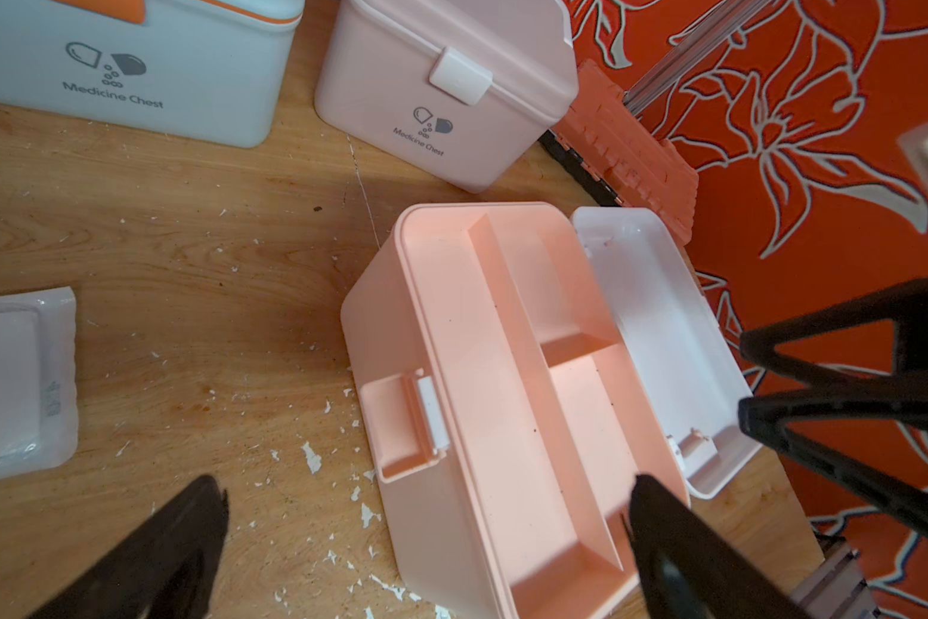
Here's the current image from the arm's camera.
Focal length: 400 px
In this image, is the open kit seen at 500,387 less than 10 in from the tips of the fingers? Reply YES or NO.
YES
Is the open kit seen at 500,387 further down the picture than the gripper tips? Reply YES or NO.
NO
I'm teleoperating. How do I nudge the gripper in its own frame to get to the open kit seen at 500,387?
1.8 in to the right; 3.4 in down; 5.1 in forward
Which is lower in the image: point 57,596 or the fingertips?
point 57,596
